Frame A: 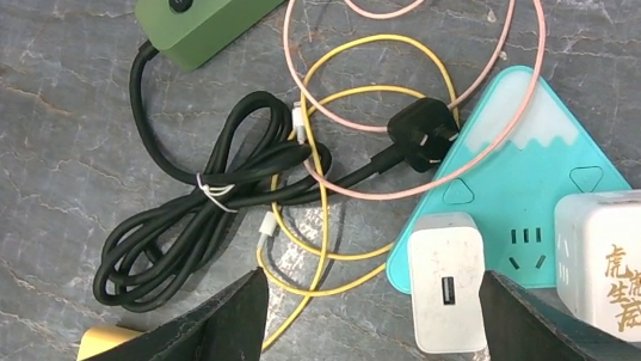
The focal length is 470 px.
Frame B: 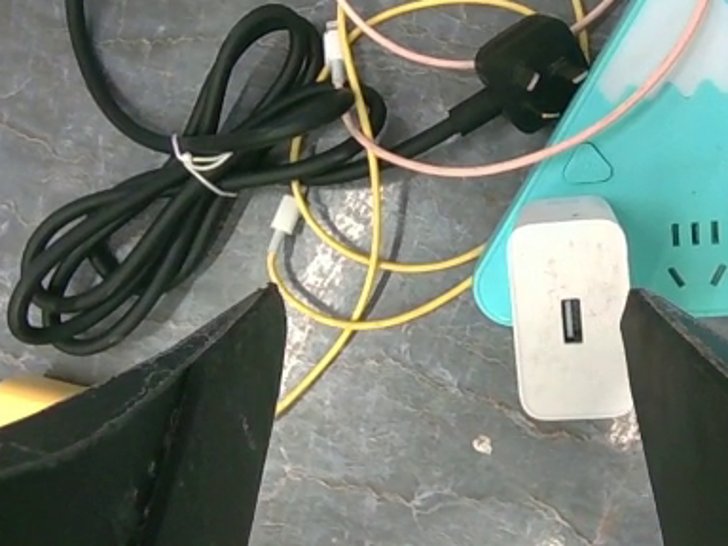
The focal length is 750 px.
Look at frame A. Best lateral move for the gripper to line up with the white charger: right.
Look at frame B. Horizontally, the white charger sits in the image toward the right.
